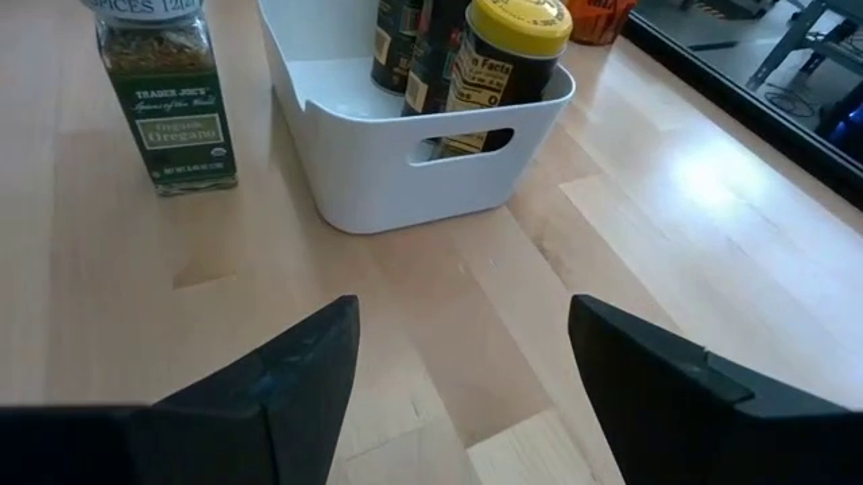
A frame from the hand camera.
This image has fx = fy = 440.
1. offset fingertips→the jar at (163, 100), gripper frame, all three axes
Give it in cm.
left by 12.9 / up by 4.7 / forward by 10.6
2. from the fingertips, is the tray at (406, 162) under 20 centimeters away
Yes.
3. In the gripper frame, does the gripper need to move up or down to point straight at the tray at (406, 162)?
up
